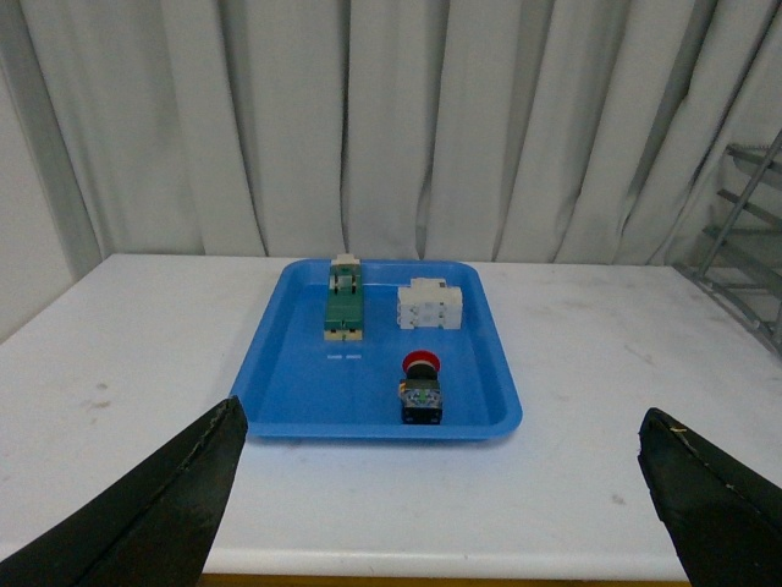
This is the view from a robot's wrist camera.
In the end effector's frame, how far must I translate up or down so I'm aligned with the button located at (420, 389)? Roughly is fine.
0.23 meters down
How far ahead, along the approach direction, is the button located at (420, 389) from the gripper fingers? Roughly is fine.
about 0.27 meters
